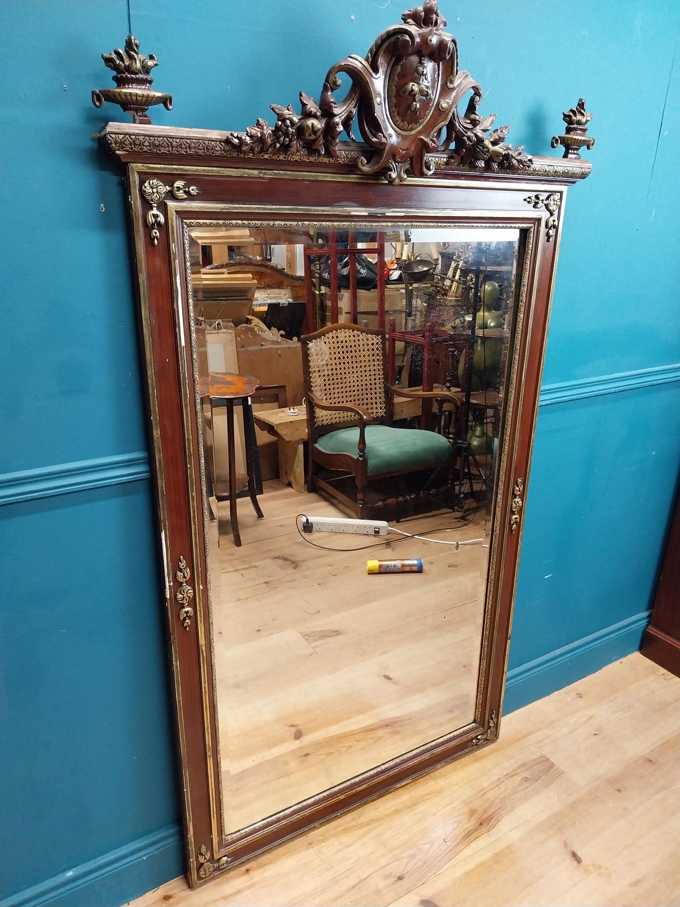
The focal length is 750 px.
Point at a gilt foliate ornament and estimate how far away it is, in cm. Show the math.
Pixel: (131, 82)
Edge pixels: (125, 39), (144, 122)
Apparent size = √((144 − 125)² + (122 − 39)²) = 85 px
Real size ≈ 17.0 cm
Depth = focal length × real size ÷ apparent size = 750 × 17.0 ÷ 85 = 150.0 cm
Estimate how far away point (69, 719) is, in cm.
186.7
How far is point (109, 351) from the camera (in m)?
1.68
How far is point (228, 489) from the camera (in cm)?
192.1
